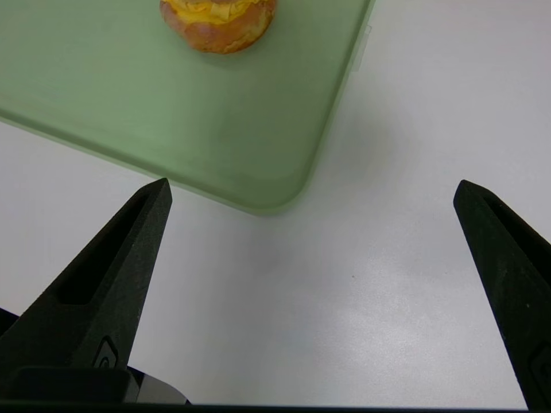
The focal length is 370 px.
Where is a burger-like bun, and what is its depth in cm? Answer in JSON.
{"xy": [221, 26], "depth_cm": 22.0}
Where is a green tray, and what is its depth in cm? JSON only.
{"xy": [76, 67], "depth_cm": 27.2}
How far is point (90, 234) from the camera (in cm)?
27.8
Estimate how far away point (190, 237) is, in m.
0.267
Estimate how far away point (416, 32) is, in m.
0.239
